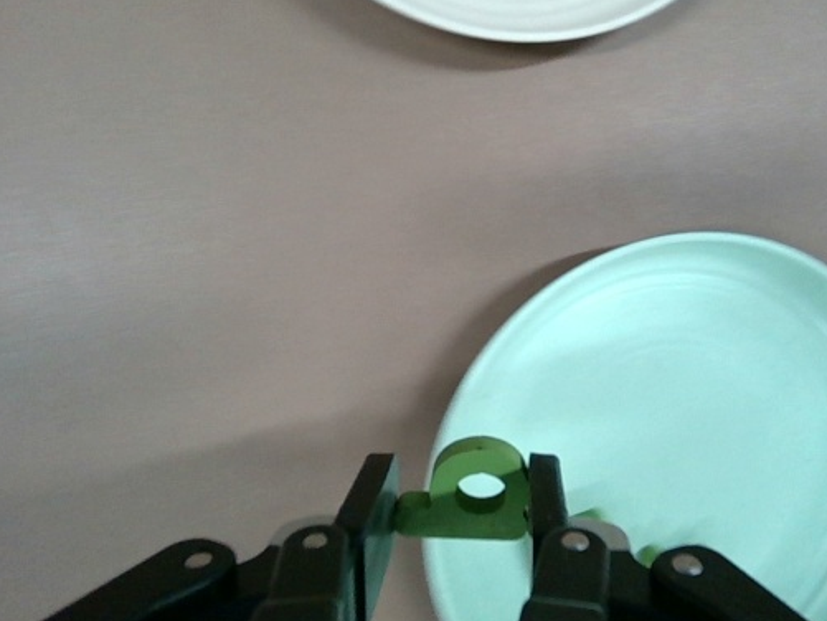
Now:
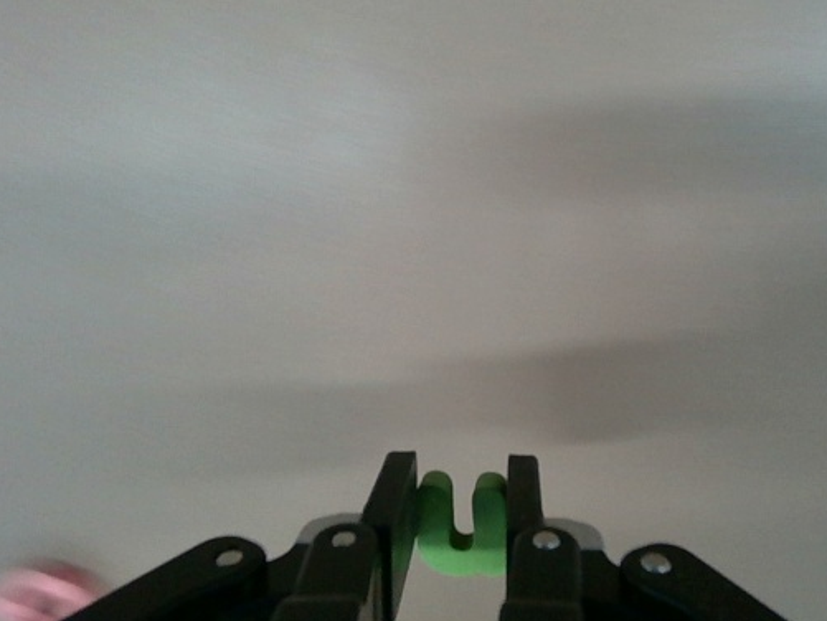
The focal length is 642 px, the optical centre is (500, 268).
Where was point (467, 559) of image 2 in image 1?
moved
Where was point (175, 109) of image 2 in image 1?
out of view
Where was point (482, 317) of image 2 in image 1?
out of view
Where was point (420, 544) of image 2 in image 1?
on the gripper
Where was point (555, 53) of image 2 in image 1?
out of view
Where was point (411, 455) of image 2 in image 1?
on the gripper
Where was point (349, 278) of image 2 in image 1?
out of view
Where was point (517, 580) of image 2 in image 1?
on the gripper
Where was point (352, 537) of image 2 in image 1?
on the gripper
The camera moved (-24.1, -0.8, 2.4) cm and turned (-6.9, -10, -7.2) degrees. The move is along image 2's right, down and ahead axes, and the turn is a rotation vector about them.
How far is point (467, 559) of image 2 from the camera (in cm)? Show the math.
Match in image 1: it moved, so can't triangulate
Depth: about 15.1 cm
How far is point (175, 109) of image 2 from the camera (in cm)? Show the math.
Match in image 1: out of view, so can't triangulate
Depth: about 21.2 cm
